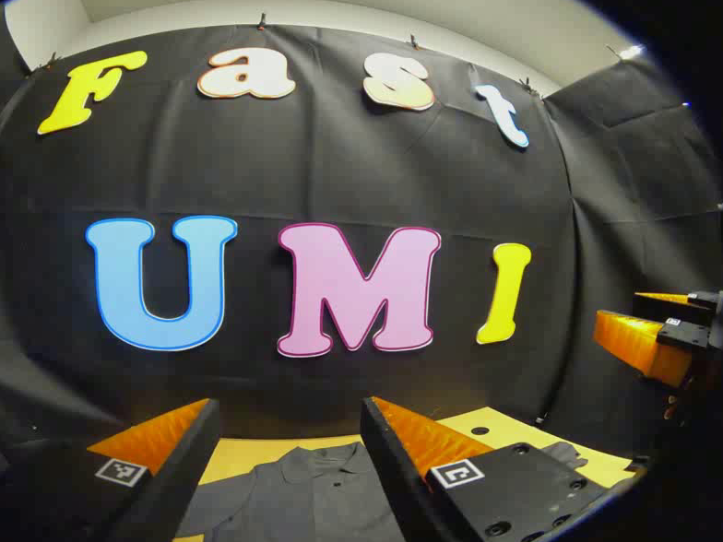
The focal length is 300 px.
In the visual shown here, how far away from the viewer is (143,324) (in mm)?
476

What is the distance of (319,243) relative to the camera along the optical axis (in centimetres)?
58.2

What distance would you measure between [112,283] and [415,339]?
683 millimetres

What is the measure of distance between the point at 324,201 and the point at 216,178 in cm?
23.3

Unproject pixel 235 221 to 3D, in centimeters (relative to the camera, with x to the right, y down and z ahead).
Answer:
(-24.6, -11.3, 53.8)

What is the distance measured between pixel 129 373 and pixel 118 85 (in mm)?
860

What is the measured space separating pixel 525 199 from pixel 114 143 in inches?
42.54

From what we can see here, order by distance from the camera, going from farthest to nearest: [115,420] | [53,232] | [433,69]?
[433,69] > [115,420] > [53,232]

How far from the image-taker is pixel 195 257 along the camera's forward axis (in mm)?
513

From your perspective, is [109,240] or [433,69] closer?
[109,240]

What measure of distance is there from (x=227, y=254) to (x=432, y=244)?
44.1 cm

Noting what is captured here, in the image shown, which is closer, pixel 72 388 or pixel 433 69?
pixel 72 388

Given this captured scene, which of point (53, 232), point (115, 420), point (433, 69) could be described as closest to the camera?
point (53, 232)

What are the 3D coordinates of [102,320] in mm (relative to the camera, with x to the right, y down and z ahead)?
(-543, 125, 444)

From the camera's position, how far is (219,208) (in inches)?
20.77

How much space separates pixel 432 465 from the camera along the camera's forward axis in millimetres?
78

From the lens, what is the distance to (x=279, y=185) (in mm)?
563

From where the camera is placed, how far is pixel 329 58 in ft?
1.986

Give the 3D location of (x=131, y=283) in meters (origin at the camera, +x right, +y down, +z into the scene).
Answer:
(-0.462, 0.030, 0.466)

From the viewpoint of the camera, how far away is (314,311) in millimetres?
583

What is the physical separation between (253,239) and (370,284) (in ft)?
0.853

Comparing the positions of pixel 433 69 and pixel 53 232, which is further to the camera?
pixel 433 69

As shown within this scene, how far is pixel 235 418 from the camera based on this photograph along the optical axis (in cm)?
57.8
